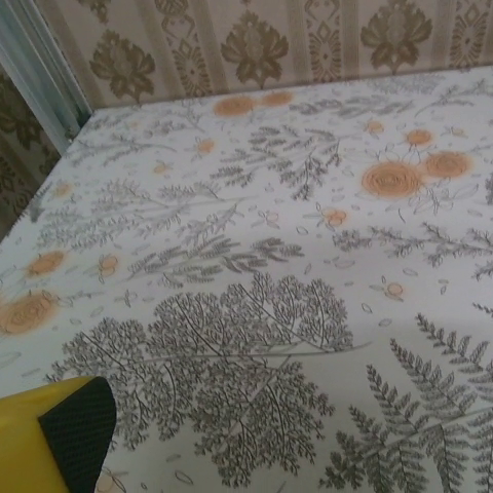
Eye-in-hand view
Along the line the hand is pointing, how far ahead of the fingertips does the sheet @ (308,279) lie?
That'd be 12.5 centimetres.
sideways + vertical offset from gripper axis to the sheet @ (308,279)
Move 0.3 centimetres right and 4.3 centimetres down.
